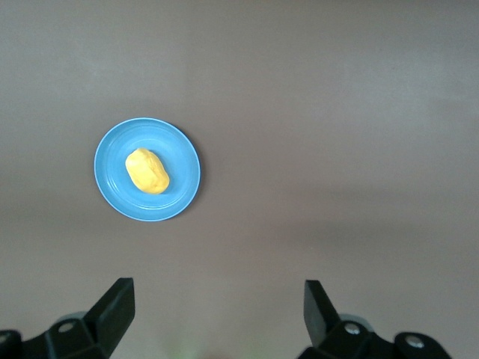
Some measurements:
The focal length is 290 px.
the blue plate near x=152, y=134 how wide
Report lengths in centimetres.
19.9 centimetres
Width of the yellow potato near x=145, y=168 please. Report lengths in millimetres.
60 millimetres
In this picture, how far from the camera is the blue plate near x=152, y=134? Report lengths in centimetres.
54.6 centimetres
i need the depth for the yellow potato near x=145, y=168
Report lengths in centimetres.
51.4 centimetres
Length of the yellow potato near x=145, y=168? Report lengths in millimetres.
89 millimetres
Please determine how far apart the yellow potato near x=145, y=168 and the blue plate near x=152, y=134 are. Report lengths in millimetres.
73 millimetres
